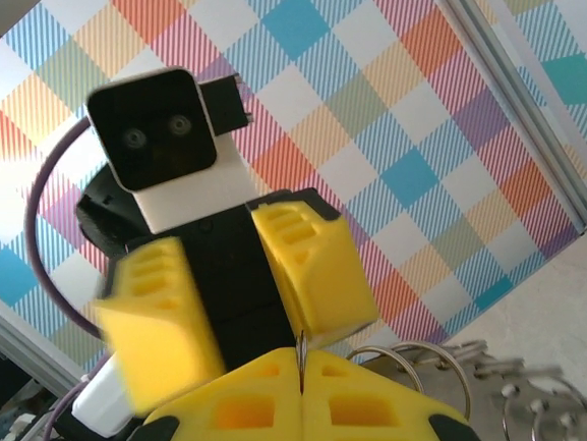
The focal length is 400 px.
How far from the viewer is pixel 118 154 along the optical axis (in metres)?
0.162

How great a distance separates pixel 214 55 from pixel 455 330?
0.737 metres

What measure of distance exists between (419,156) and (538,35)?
26.3cm

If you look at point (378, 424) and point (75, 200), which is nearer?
point (378, 424)

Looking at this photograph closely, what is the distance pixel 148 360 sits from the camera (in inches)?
3.97

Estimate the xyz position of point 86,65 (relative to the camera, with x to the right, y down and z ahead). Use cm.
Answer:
(-34.8, -26.0, 67.0)

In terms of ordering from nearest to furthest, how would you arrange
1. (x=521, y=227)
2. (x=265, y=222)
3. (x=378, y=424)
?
(x=378, y=424)
(x=265, y=222)
(x=521, y=227)

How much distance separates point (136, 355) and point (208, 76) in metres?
0.663

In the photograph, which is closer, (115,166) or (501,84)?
(115,166)

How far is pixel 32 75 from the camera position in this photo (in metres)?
0.665

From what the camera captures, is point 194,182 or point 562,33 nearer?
point 194,182

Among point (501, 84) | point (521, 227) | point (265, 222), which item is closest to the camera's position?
point (265, 222)

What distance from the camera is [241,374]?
7.8 cm

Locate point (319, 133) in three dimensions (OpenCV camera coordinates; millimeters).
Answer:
(49, -159, 735)

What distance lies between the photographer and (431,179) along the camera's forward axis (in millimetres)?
776

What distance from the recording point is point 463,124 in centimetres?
75.8

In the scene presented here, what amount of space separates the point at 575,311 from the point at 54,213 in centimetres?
91.7

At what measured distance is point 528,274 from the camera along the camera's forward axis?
2.794 feet

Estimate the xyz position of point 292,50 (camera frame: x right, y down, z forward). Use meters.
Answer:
(-0.002, -0.297, 0.697)

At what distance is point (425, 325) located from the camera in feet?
2.789

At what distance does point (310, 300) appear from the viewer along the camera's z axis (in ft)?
0.322

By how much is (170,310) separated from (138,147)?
0.088 meters

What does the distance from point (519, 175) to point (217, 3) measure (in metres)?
0.655
